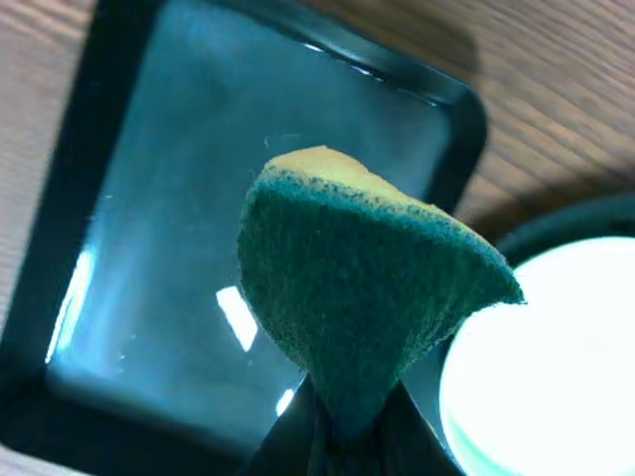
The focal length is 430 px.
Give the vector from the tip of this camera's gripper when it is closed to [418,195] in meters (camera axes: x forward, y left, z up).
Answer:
(0.150, -0.052, 0.059)

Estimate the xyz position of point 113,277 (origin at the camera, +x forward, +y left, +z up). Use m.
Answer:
(0.263, 0.120, -0.023)

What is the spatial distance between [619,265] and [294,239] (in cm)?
25.6

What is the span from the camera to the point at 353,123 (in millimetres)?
238

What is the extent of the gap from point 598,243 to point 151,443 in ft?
0.989

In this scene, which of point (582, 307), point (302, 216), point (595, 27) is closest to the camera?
point (302, 216)

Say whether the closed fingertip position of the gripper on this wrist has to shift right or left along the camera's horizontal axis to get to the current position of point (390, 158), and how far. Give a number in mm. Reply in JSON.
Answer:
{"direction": "right", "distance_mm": 35}

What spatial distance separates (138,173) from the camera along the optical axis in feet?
0.818

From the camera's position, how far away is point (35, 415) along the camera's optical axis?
26.4 cm

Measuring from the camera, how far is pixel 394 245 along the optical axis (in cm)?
6.6

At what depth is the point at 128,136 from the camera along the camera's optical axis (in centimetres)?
24.5

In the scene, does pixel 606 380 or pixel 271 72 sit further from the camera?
pixel 606 380

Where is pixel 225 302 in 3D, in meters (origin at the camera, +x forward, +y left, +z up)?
(0.264, 0.055, -0.039)

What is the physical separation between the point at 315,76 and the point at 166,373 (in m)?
0.201

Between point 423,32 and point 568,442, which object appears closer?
point 423,32

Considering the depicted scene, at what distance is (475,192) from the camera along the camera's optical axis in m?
0.245

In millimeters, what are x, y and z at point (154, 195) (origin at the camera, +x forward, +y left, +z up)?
(252, 92, 24)

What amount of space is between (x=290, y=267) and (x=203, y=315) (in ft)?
0.684

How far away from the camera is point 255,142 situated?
0.797 ft

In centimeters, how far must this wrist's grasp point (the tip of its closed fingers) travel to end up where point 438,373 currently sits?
19.2

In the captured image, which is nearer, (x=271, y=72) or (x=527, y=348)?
(x=271, y=72)

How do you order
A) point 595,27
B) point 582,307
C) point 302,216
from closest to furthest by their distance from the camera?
point 302,216
point 595,27
point 582,307

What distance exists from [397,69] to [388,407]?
0.187 metres

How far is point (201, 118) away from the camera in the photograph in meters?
0.241

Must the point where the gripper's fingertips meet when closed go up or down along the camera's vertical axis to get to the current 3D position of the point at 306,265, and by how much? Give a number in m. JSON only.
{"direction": "up", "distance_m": 0.029}

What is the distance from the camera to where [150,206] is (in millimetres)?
253

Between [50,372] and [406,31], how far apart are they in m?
0.292
